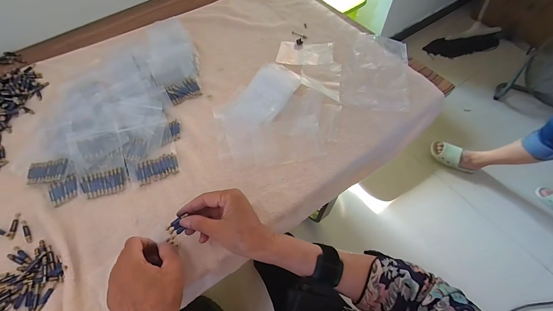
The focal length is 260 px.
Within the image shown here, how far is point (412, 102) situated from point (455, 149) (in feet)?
3.262

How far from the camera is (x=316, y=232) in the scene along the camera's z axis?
3.757 ft

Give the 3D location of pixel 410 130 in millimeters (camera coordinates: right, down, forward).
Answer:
(252, -46, 486)

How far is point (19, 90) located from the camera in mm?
530

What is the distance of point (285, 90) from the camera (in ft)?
1.584

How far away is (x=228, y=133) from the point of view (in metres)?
0.462

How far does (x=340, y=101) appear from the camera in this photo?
1.609 ft

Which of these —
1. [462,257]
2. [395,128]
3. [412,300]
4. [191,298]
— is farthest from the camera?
[462,257]

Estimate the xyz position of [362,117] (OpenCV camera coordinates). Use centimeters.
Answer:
(15.5, -6.9, 46.9)

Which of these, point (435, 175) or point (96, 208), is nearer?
point (96, 208)

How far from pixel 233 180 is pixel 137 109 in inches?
8.74

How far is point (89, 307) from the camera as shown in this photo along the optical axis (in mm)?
334

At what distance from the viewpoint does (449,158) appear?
1.298m

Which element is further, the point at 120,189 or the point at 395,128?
the point at 395,128

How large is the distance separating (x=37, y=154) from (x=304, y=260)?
1.600 feet

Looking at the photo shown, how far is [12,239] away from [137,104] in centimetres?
27.1

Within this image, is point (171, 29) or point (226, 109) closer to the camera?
point (226, 109)

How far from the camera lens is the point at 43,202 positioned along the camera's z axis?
0.410 meters

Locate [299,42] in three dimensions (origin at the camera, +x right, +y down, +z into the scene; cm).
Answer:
(5.3, -25.9, 59.1)

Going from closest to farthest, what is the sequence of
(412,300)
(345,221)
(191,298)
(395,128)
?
(412,300) → (191,298) → (395,128) → (345,221)

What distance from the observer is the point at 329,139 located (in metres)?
0.447

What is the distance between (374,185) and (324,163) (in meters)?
0.846

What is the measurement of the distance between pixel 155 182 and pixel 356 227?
0.985 m
